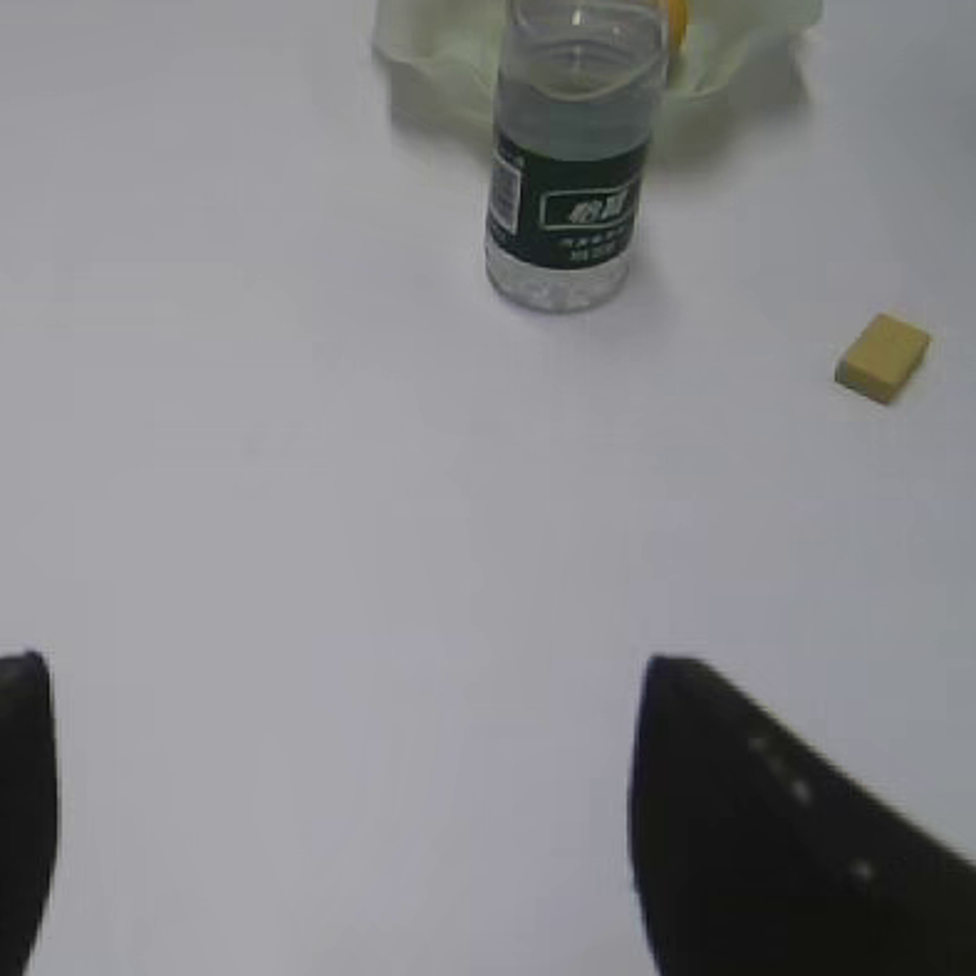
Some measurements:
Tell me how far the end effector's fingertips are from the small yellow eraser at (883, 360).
39.3 cm

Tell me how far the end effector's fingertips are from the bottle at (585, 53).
34.4 cm

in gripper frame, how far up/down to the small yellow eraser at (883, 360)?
down 7.0 cm

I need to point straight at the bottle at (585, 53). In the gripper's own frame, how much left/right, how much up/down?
right 8.8 cm, up 3.9 cm

